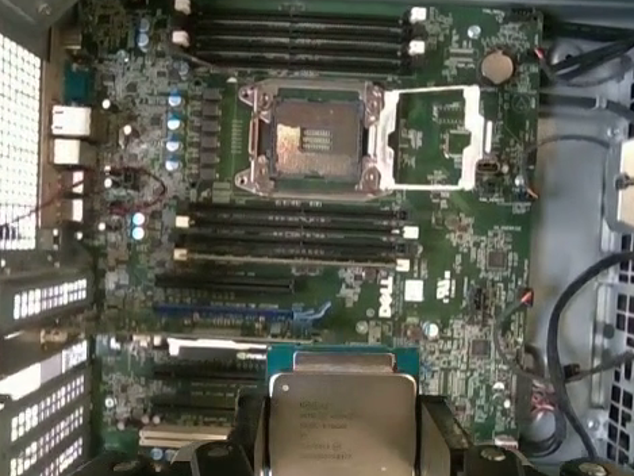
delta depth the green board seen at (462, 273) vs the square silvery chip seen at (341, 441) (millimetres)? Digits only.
199
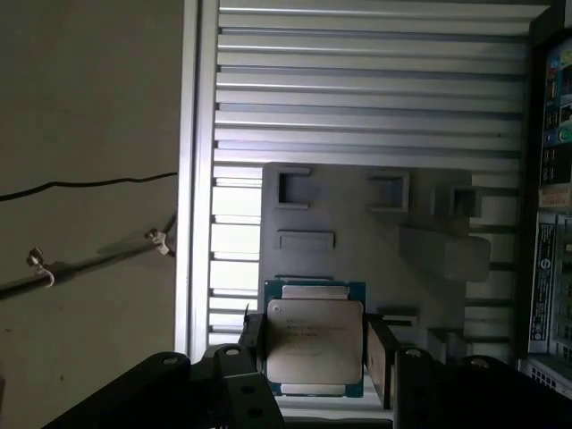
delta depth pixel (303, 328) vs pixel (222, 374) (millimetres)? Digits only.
53
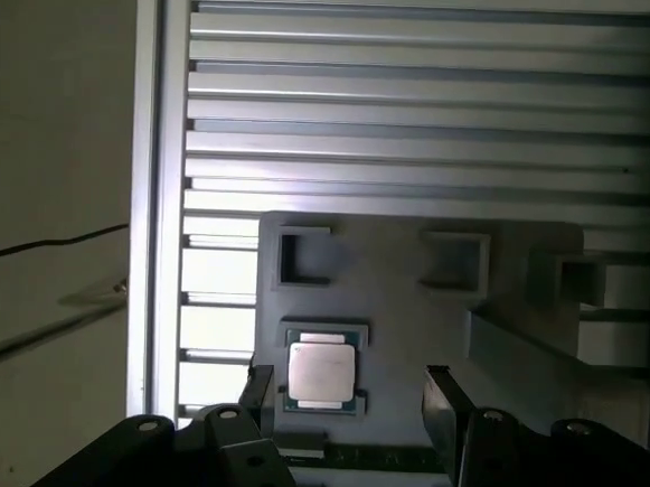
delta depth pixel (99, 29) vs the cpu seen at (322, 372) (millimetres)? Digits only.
826
